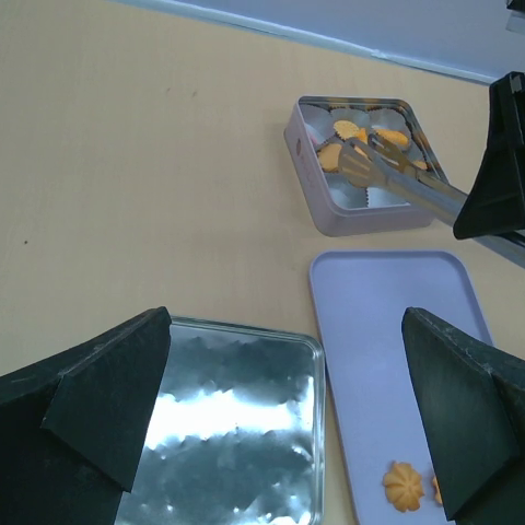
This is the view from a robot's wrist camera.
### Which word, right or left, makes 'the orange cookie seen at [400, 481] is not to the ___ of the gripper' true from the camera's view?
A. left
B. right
A.

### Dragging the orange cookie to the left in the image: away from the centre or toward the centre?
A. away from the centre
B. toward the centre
B.

